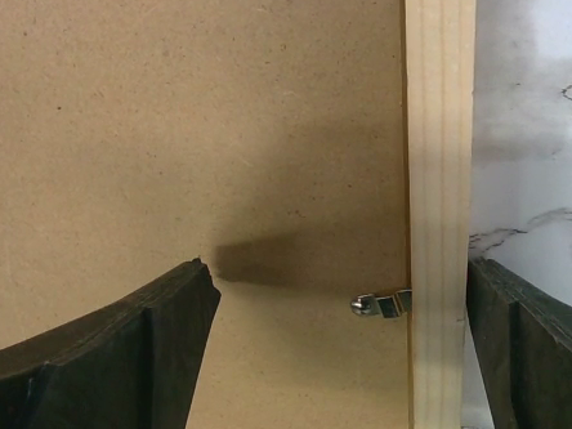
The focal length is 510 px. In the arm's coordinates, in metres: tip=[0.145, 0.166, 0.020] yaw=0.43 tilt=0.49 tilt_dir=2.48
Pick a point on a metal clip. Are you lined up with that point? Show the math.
Metal clip: pixel (394, 304)
Where the gripper would land: (341, 269)
Gap right in the picture ≈ 0.017 m
Gap up in the picture ≈ -0.009 m
Picture right, in the arm's axes = (cos(yaw), sin(yaw)) = (cos(0.43), sin(0.43)) = (0.909, 0.417)
Picture up, in the arm's axes = (-sin(yaw), cos(yaw)) = (-0.417, 0.909)
Move = gap right × picture right + gap up × picture up = 0.017 × (0.909, 0.417) + (-0.009) × (-0.417, 0.909) = (0.019, -0.001) m
Goal = tip + move = (0.145, 0.166) + (0.019, -0.001) = (0.164, 0.165) m
Length of the move = √(0.019² + (-0.001)²) = 0.019 m
Lined up (within 0.02 m)? 0.019 < 0.02, so yes
